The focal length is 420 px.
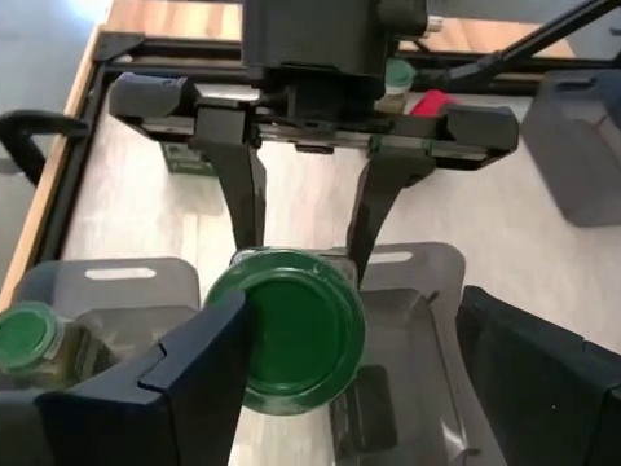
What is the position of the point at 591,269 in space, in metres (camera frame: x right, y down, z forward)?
(0.326, 0.043, 0.477)

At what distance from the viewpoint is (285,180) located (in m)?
0.504

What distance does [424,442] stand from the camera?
0.365 metres

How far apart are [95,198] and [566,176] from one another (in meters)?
0.546

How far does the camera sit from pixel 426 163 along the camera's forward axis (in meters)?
0.184

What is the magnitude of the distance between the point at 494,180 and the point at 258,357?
1.649 ft

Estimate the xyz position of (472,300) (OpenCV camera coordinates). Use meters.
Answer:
(0.038, 0.016, 0.096)

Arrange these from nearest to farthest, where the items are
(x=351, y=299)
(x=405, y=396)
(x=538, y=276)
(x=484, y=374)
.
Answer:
1. (x=484, y=374)
2. (x=351, y=299)
3. (x=405, y=396)
4. (x=538, y=276)

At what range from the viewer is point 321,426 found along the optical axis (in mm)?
366

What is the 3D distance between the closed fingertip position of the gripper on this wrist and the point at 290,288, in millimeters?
18

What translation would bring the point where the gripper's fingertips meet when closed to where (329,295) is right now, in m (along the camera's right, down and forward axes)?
(-0.006, -0.004, 0.001)

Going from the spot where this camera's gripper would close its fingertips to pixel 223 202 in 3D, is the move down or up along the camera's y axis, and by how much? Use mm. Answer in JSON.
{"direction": "up", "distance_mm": 55}

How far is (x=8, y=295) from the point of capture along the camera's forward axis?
392 millimetres

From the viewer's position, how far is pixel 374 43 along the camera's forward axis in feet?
0.464

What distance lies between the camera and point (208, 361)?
71mm

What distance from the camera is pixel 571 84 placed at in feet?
1.743

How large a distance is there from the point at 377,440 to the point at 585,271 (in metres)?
0.337

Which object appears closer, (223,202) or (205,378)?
(205,378)

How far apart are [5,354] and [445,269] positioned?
34.8 cm

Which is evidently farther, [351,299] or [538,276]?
[538,276]

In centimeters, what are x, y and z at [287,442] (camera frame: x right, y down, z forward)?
(-1.9, 18.0, 35.8)

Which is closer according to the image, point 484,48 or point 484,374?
point 484,374

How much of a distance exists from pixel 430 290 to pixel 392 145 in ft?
0.867

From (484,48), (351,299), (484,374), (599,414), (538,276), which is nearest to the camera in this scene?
(599,414)

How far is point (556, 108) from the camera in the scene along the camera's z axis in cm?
49.5

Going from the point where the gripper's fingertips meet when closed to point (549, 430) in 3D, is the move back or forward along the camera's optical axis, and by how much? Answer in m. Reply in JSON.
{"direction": "back", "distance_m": 0.040}

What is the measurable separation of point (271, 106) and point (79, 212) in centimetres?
35.2
